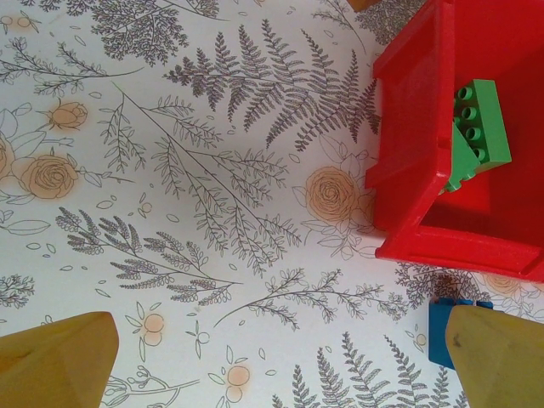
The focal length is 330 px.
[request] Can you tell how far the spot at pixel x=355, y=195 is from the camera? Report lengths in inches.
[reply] 9.3 in
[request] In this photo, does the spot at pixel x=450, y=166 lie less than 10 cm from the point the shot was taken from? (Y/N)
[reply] N
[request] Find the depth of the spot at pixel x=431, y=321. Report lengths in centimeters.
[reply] 22.7 cm
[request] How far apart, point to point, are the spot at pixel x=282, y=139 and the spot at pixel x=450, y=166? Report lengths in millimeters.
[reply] 110 mm
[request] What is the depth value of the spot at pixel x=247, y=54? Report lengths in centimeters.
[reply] 23.8 cm
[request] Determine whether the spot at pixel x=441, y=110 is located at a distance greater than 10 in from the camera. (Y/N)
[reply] N
